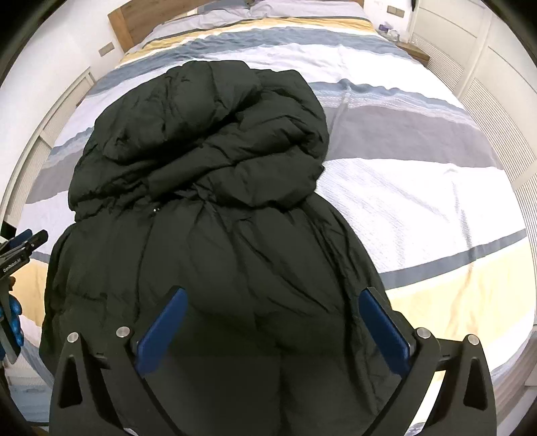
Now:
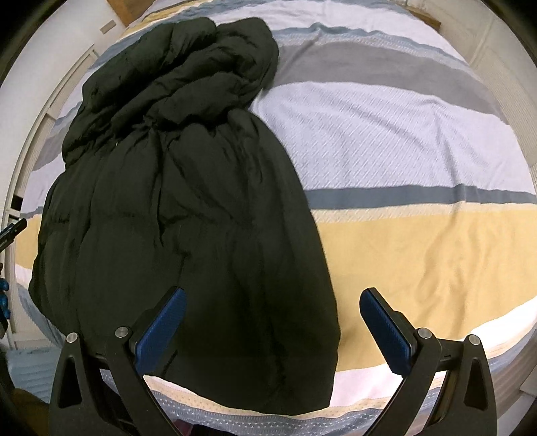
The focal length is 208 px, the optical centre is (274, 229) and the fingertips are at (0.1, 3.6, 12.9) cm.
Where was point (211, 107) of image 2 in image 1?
[293, 194]
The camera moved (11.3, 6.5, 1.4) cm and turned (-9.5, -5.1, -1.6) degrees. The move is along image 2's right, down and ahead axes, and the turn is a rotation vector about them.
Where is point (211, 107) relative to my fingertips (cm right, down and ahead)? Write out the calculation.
Same point in image 1: (293, 194)
Lens distortion: too large to triangulate
Depth by eye ≈ 20.6 cm
Right of the camera ≈ -7.4 cm
Down from the camera ≈ -14.3 cm
From the fingertips = (right, down, depth) - fingertips = (-7.4, -14.3, 20.6) - (0.1, 3.6, 12.9) = (-7.5, -17.9, 7.7) cm
Is that point where the fingertips would close? no
